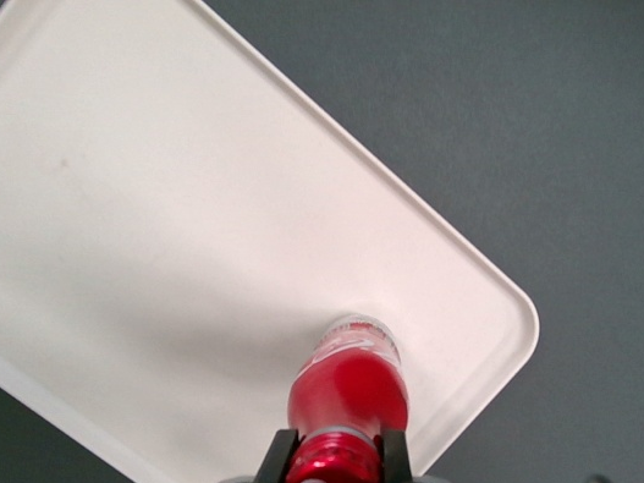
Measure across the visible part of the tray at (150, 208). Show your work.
True size ≈ 25.5 cm
Edges: (50, 422), (327, 115)
Size in pixels = √((327 - 50)² + (422 - 115)²) = 413 px
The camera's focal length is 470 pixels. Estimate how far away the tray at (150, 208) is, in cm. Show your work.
Distance = focal length · true size / size in pixels = 470 · 25.5 / 413 = 29.0 cm
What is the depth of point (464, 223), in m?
0.295
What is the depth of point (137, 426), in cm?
29.7
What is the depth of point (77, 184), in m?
0.274
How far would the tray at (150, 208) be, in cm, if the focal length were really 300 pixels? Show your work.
Distance = focal length · true size / size in pixels = 300 · 25.5 / 413 = 18.5 cm
